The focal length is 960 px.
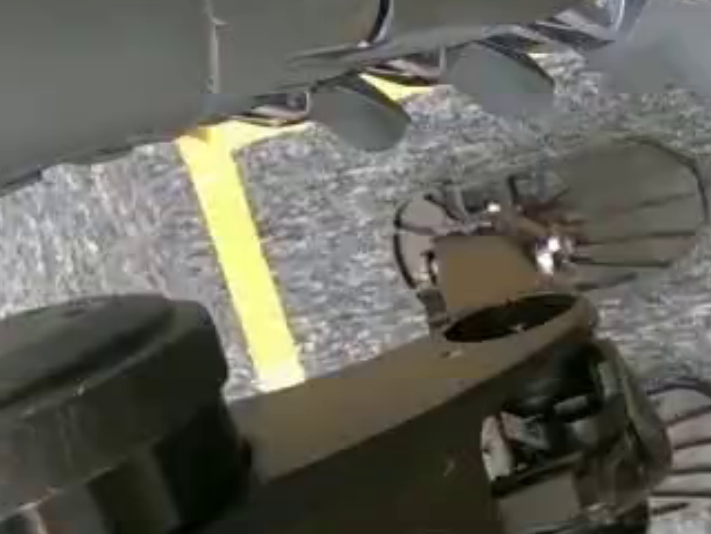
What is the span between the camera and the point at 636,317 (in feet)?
2.17

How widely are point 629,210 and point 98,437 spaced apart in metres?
0.51

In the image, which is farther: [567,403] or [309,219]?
[309,219]

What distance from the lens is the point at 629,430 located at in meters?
0.29

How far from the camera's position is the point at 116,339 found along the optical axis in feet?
0.69

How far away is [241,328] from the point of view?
835 mm

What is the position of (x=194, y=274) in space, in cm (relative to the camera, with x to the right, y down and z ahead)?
(-13.2, 0.8, 84.0)

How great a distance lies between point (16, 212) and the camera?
2.953 feet

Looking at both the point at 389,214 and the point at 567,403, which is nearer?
the point at 567,403

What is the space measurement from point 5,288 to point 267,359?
0.27m

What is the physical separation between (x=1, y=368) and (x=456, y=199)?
51.4 cm

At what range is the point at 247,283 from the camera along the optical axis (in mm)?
818

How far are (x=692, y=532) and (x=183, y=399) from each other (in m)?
0.59

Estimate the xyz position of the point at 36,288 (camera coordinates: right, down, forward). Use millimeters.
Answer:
(-280, 21, 913)

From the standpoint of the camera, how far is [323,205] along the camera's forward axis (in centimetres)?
76.7

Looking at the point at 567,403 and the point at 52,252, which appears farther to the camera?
the point at 52,252

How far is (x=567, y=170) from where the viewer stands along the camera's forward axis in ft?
2.13

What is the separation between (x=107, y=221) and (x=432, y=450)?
66.4 cm

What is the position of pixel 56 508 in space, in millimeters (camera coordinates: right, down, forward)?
(-57, 47, 195)

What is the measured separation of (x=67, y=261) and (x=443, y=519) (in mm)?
709

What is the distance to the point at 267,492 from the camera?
21.7cm
